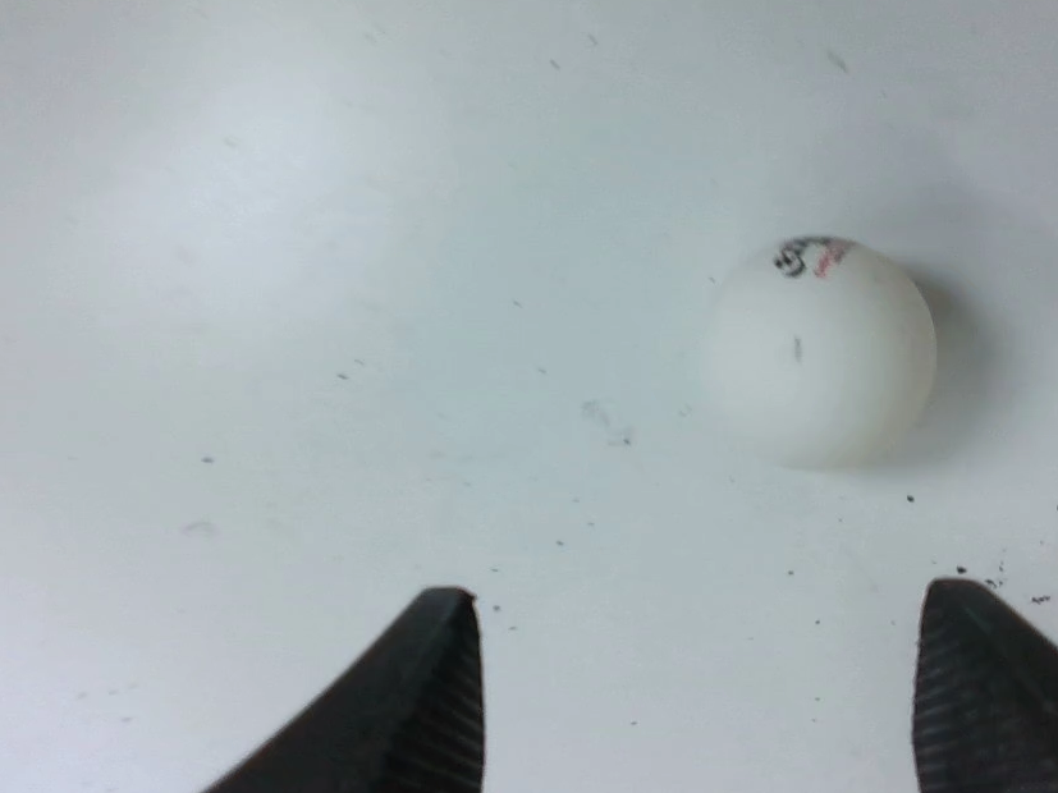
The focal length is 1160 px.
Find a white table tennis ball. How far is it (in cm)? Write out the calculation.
Pixel: (787, 312)
Edges: (710, 318), (931, 390)
Apparent size = √((931 − 710)² + (390 − 318)²) = 232 px
Actual size ≈ 3.7 cm
Depth = focal length × actual size / apparent size = 1160 × 3.7 / 232 = 18.5 cm
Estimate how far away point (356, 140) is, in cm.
21.5
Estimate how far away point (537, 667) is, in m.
0.213
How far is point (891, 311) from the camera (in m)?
0.182
